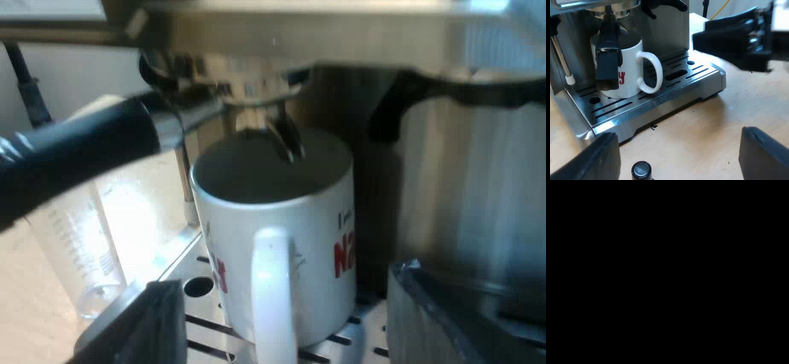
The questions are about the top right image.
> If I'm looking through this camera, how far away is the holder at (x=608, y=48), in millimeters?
Roughly 240 millimeters from the viewpoint.
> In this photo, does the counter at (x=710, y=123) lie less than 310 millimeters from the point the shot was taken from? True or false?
false
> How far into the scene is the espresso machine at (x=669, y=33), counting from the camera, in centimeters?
48.9 centimeters, roughly.
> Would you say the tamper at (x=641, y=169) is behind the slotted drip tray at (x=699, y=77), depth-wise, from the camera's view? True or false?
false
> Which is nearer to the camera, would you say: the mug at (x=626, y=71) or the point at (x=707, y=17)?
The mug at (x=626, y=71), by the look of it.
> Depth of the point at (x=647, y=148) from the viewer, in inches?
The point at (x=647, y=148) sits about 15.1 inches away.
